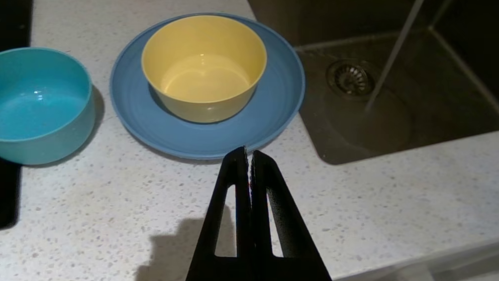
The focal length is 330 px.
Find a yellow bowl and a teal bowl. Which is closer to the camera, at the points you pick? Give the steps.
Yellow bowl: at (203, 65), depth: about 38.3 cm
Teal bowl: at (25, 102), depth: about 34.7 cm
Comparison: 34.7 < 38.3
Closer to the camera: teal bowl
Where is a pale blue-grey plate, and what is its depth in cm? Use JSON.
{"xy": [278, 105], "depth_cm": 34.9}
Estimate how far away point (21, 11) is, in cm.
43.4
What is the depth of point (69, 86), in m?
0.347
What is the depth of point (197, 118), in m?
0.339
